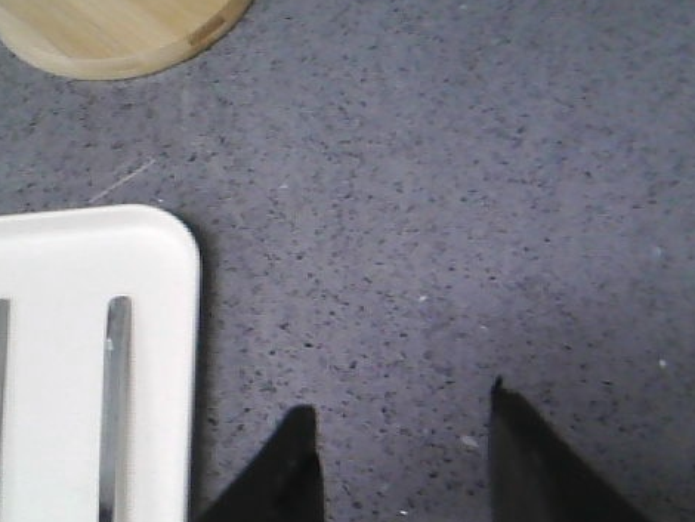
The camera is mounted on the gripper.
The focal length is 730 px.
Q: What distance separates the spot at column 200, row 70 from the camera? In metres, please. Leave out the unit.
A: 0.380
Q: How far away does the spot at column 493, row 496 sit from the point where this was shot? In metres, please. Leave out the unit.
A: 0.110
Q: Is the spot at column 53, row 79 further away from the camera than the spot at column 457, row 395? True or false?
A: true
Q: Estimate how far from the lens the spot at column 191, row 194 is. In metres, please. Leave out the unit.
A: 0.350
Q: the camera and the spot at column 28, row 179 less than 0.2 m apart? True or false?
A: false
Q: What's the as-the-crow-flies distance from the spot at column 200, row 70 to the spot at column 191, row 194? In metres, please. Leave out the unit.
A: 0.073
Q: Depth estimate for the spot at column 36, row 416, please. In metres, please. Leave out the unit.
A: 0.313
